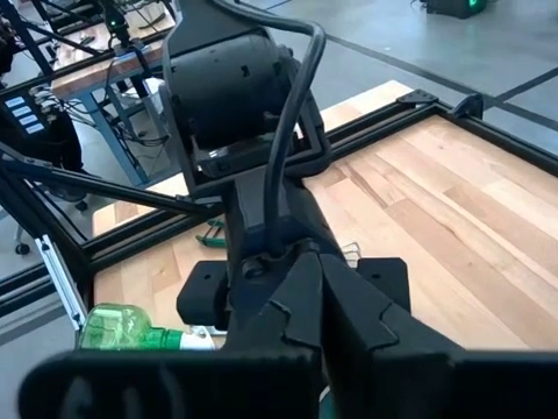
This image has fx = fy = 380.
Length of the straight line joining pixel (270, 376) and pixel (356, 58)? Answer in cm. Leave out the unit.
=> 353.8
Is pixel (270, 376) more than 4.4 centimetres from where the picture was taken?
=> Nope.
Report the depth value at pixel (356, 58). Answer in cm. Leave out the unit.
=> 324.7
